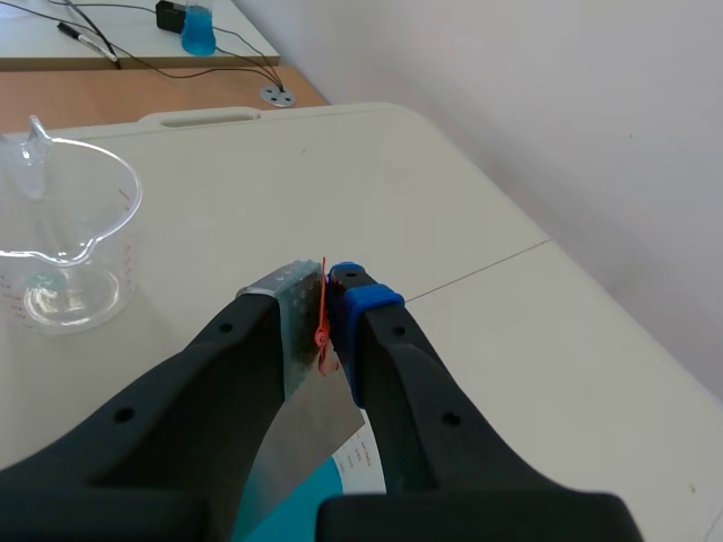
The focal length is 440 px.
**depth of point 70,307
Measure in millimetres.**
Depth: 248 millimetres.

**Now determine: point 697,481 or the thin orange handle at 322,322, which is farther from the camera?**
It's point 697,481.

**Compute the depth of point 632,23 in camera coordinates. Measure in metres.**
0.479 metres.

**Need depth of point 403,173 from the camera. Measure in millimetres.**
Around 475 millimetres.

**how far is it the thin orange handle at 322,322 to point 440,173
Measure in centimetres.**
About 40.4 centimetres apart.

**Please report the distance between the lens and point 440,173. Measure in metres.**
0.497 metres, roughly.

